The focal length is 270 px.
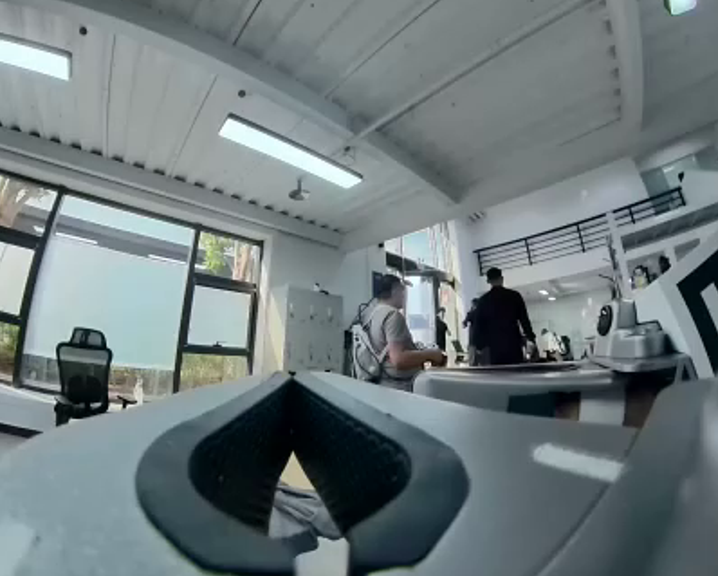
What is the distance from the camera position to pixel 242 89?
140.2cm

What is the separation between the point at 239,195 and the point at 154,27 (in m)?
2.209

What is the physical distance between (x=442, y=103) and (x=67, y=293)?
12.462ft

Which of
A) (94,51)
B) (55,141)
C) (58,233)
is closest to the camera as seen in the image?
(94,51)

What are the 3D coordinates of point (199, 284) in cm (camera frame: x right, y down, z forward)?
(-184.5, 0.6, 282.5)

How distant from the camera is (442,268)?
5.481 meters

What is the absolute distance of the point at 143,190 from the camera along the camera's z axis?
211.6 cm

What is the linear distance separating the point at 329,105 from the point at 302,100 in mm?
248

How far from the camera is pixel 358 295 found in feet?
14.343

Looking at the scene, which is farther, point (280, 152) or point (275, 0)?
point (280, 152)

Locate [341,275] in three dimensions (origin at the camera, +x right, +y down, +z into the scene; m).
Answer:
(-0.253, -0.189, 4.169)

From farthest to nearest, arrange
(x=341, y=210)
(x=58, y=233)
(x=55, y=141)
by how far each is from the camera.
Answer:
(x=341, y=210), (x=58, y=233), (x=55, y=141)

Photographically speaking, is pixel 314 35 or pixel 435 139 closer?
pixel 314 35

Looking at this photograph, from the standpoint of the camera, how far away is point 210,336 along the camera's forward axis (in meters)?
2.895

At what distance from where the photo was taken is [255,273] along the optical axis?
3.416 metres

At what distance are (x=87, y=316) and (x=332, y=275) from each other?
10.442ft

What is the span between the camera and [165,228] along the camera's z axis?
258.2cm

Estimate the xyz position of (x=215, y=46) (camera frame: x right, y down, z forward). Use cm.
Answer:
(-70.3, -129.8, 96.3)

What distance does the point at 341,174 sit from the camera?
76.33 inches

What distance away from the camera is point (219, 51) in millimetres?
982

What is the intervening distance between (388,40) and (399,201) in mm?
2030

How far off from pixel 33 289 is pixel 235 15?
2998 millimetres

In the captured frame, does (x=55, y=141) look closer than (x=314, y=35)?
No
